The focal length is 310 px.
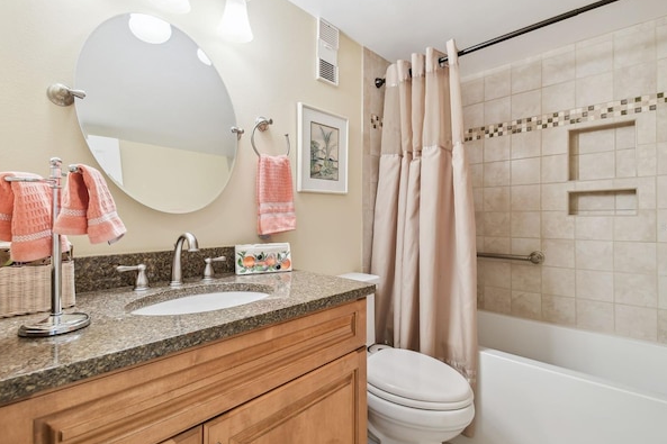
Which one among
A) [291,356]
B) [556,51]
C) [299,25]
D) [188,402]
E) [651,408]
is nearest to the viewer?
[188,402]

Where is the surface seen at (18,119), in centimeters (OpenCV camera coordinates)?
(-85, -28, 86)

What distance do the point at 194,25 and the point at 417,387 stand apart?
1640 mm

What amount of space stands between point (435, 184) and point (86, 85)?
147 centimetres

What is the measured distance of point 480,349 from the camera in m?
1.54

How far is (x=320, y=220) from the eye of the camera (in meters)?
1.65

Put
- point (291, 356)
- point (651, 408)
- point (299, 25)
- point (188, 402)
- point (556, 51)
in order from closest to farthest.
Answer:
point (188, 402), point (291, 356), point (651, 408), point (299, 25), point (556, 51)

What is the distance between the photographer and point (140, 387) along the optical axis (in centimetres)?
56

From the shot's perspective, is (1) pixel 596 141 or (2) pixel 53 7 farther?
(1) pixel 596 141

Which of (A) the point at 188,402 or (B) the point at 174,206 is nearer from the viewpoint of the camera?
(A) the point at 188,402

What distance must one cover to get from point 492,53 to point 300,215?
63.9 inches

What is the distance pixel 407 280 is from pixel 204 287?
1.09 meters

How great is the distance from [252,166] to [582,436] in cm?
177

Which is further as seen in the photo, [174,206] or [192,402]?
[174,206]

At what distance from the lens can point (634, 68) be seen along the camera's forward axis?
1665mm

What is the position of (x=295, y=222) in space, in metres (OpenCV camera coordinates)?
(-0.18, 0.00, 1.45)

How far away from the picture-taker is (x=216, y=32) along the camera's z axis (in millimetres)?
1277

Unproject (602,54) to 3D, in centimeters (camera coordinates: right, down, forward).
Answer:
(155, -97, 176)

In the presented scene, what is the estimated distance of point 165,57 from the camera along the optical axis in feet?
3.74

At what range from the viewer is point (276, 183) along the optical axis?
139 centimetres

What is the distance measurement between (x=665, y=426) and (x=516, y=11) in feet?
6.20

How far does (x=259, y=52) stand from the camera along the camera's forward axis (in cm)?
141

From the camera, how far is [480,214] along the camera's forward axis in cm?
225
